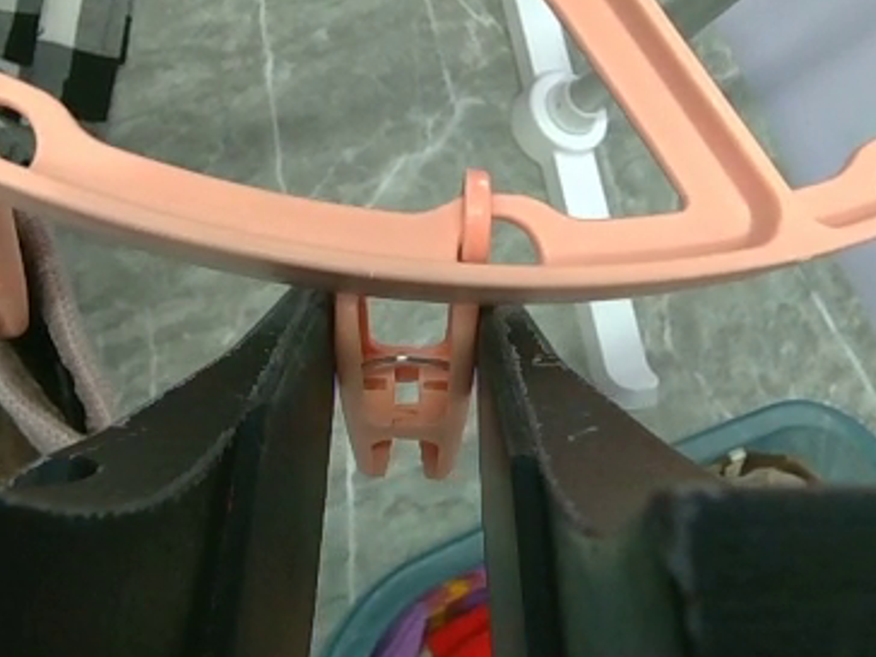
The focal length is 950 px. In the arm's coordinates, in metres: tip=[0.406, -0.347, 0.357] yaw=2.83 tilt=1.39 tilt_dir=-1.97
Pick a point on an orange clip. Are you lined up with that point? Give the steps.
Orange clip: pixel (374, 371)
Spot straight below the gripper: (412, 303)
Error right in the picture ≈ -0.007 m
Error up in the picture ≈ -0.013 m
Picture right, in the arm's axes = (cos(yaw), sin(yaw)) = (cos(2.83), sin(2.83)) = (-0.952, 0.307)
Picture up, in the arm's axes = (-sin(yaw), cos(yaw)) = (-0.307, -0.952)
Move = error right · picture right + error up · picture up = -0.007 · (-0.952, 0.307) + (-0.013) · (-0.307, -0.952) = (0.011, 0.010) m
New position = tip + move = (0.406, -0.347) + (0.011, 0.010) = (0.417, -0.337) m
Distance to move = √(0.011² + 0.010²) = 0.015 m
Lined up (within 0.02 m)? 0.015 < 0.02, so yes
